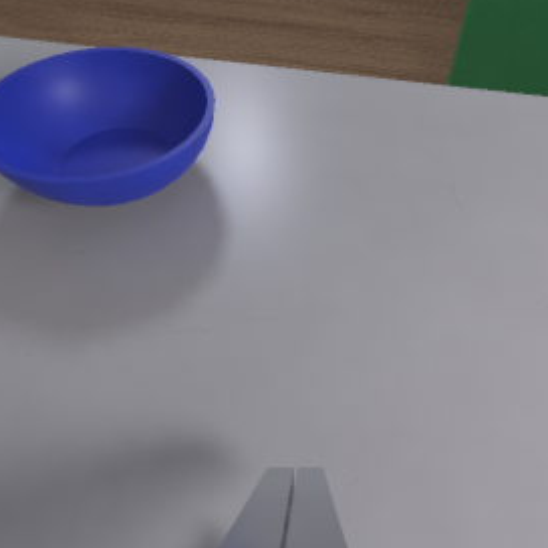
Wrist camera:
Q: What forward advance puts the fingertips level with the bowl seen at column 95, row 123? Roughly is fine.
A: 5 inches
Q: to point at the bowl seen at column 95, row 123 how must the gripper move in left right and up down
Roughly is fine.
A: 4 inches to the left, then 4 inches up
